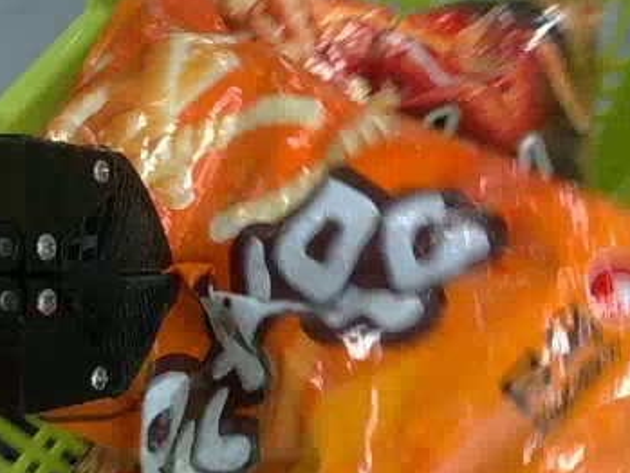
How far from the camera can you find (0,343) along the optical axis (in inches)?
5.05

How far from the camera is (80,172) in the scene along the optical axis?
5.72 inches

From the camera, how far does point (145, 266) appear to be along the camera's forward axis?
0.169 meters

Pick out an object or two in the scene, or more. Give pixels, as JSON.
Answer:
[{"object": "dark-and-red snack bag", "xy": [491, 76]}, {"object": "orange snack bag", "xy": [419, 419]}]

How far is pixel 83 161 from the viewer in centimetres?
14.6

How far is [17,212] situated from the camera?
0.427 feet

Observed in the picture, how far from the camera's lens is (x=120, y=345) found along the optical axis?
15.8cm

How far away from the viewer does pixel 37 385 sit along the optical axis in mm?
136
